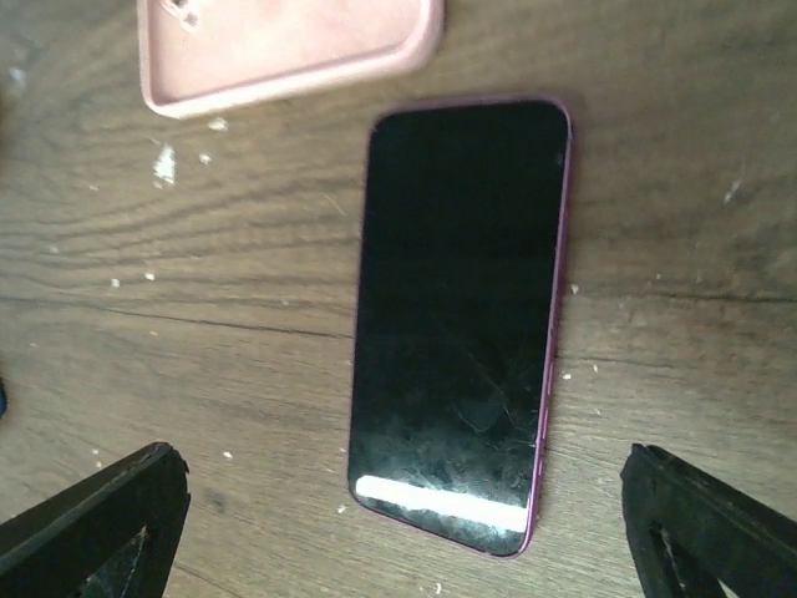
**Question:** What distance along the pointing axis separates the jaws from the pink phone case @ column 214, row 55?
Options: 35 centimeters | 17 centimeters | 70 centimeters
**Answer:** 17 centimeters

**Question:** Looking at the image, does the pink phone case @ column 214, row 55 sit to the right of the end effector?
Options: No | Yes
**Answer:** No

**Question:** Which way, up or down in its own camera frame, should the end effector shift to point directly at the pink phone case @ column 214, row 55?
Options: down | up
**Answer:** up

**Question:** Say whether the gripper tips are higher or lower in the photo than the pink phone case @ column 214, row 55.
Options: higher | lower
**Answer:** lower

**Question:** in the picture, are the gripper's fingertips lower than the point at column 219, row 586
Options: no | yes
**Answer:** no

